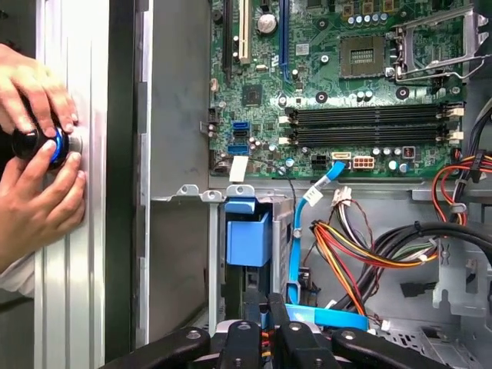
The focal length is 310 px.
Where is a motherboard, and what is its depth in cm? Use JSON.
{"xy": [320, 82], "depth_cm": 30.5}
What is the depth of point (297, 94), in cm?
31.1
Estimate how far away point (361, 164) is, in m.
0.288
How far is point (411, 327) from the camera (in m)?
0.294
